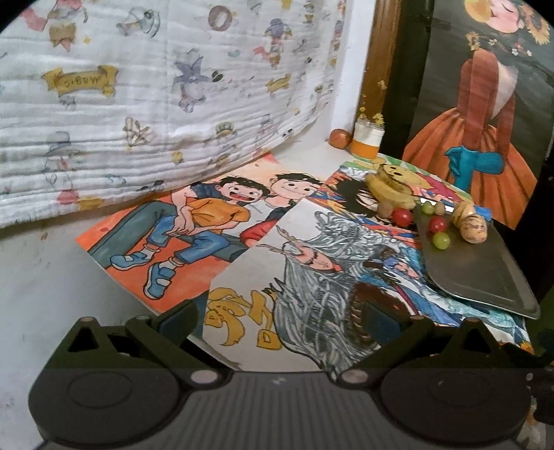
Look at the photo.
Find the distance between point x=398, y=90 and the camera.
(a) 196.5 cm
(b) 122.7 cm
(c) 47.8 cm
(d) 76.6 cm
d
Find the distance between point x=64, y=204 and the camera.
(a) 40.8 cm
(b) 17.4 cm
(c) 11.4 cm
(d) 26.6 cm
b
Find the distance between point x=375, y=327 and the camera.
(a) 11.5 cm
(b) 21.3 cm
a
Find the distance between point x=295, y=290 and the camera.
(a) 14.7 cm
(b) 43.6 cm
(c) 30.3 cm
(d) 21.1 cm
d
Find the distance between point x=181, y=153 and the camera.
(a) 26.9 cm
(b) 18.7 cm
a
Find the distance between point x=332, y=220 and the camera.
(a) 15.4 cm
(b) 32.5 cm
b
